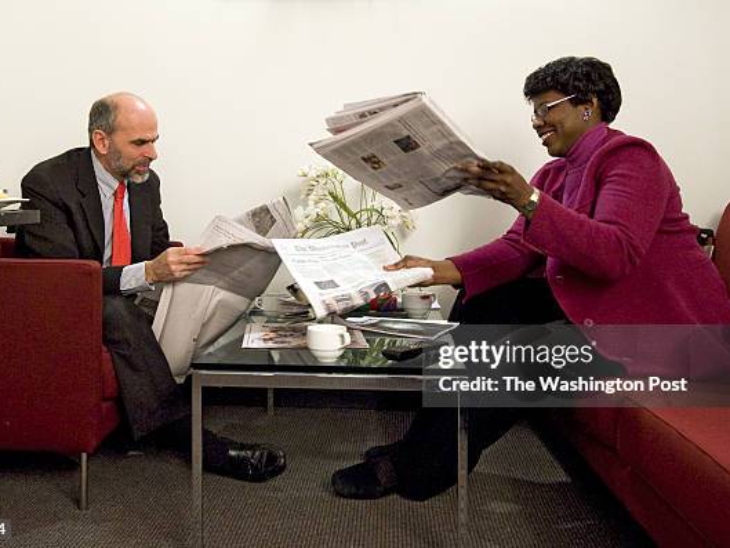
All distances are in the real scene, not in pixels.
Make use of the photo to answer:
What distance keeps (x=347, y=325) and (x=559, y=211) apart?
616 millimetres

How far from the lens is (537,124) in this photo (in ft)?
6.36

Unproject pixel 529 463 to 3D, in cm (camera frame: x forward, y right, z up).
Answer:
(223, 49, -56)

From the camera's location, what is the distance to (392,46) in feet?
8.69

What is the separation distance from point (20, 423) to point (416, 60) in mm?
1738

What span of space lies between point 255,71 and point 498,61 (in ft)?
2.82

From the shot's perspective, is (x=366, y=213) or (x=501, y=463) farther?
(x=366, y=213)

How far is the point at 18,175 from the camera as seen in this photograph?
8.87 ft

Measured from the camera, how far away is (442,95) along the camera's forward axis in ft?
8.72

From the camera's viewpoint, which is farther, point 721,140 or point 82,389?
point 721,140

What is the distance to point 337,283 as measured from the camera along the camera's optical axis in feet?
5.09

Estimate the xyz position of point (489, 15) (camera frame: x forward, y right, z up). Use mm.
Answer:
(2633, 435, 905)

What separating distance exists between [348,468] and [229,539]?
39 cm

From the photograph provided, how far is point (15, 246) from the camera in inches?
85.1

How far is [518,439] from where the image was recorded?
96.4 inches

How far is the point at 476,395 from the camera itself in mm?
1653

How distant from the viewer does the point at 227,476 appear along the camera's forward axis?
2.04m

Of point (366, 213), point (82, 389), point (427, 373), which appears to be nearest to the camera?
point (427, 373)

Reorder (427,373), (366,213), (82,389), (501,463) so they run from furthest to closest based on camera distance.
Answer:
(366,213) → (501,463) → (82,389) → (427,373)

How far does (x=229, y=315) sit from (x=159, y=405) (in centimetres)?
32

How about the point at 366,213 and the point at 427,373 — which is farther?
the point at 366,213

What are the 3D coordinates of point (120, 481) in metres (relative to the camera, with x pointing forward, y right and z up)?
(2.02, -0.66, -0.56)

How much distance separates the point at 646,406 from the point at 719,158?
1.51 meters
